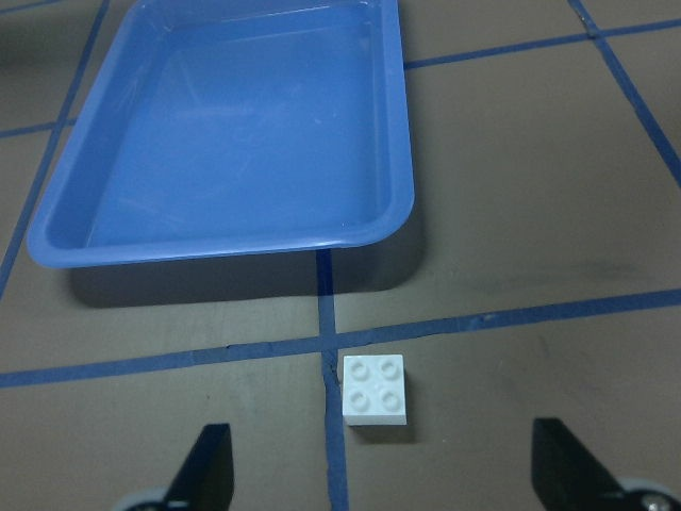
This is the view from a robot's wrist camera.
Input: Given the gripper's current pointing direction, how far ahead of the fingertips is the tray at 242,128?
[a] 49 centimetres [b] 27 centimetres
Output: b
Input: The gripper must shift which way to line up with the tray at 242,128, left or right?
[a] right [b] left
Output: b
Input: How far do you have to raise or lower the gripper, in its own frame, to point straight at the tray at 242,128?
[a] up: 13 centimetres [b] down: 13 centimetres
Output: a
